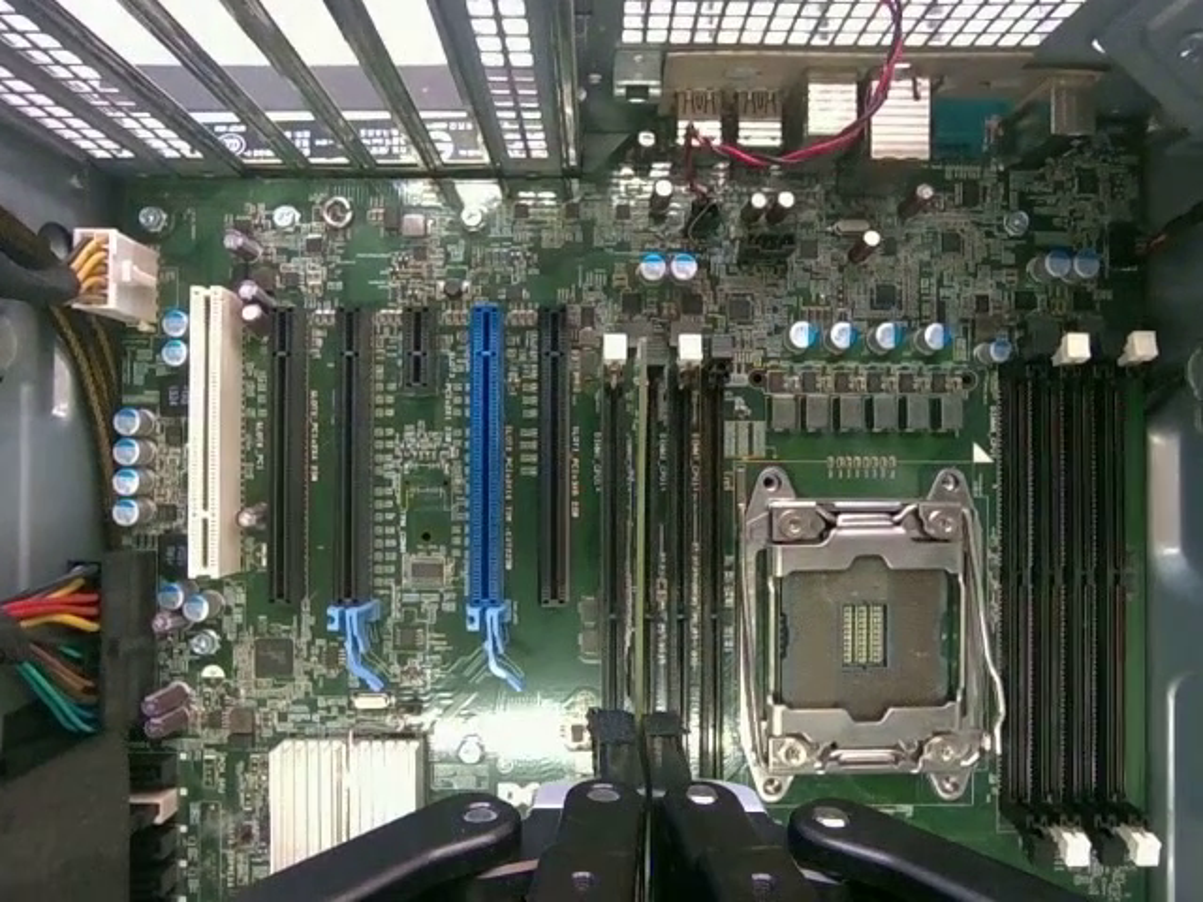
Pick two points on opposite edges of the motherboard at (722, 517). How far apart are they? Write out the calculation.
Real size ≈ 31.6 cm
Opposite edges: (123, 519), (1142, 517)
Size in pixels = √((1142 − 123)² + (519 − 517)²) = 1019 px
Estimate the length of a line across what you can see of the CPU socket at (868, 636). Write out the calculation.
Real size ≈ 8.4 cm
Opposite edges: (867, 501), (870, 774)
Size in pixels = √((870 − 867)² + (774 − 501)²) = 273 px
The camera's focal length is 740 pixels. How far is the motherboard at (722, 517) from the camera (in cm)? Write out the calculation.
Distance from the camera = focal length × real size / size in pixels = 740 × 31.6 / 1019 = 22.9 cm
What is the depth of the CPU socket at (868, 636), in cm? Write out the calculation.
Distance from the camera = focal length × real size / size in pixels = 740 × 8.4 / 273 = 22.8 cm
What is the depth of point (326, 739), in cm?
22.7
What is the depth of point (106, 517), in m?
0.230
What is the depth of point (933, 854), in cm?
8.5
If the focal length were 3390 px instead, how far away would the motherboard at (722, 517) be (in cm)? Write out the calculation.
Distance from the camera = focal length × real size / size in pixels = 3390 × 31.6 / 1019 = 105.1 cm
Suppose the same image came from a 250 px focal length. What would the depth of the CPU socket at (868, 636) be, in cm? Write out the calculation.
Distance from the camera = focal length × real size / size in pixels = 250 × 8.4 / 273 = 7.7 cm
